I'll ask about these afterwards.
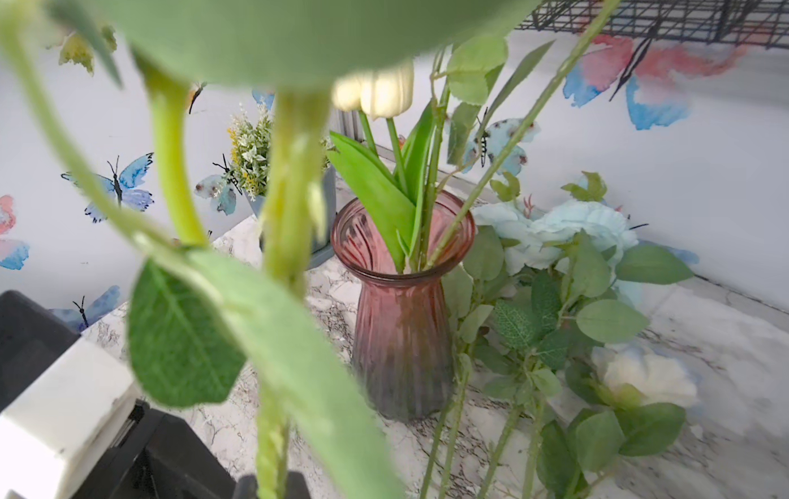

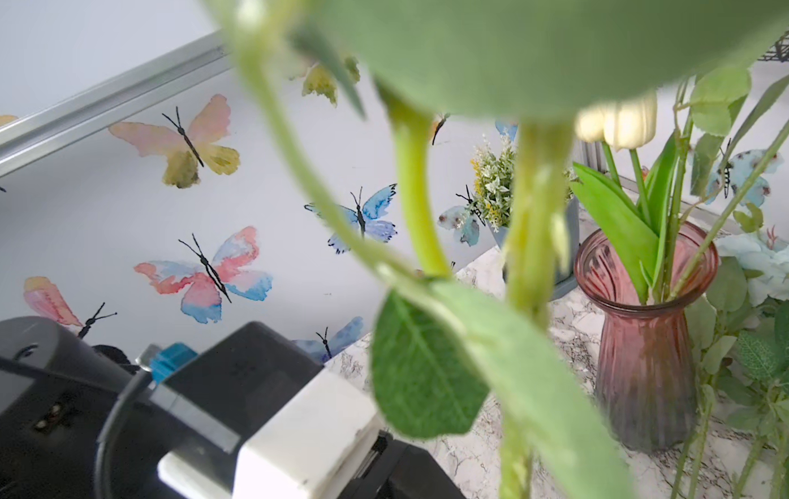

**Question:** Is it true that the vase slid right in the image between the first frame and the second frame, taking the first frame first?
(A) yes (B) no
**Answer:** A

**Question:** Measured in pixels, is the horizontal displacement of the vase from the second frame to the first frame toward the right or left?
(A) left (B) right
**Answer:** A

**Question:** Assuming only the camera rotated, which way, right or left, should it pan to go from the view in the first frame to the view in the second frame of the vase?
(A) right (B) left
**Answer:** B

